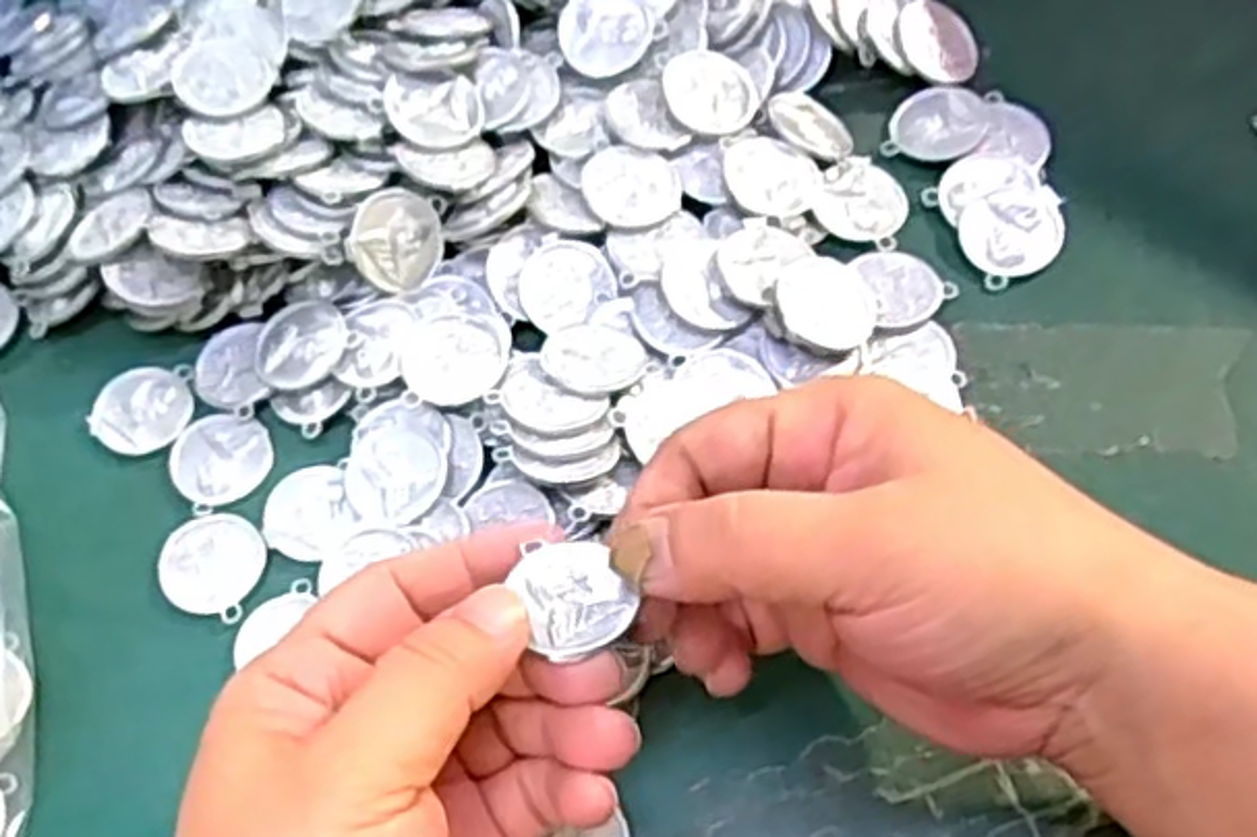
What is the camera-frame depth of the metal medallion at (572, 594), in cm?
24.8
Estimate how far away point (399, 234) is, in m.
0.35
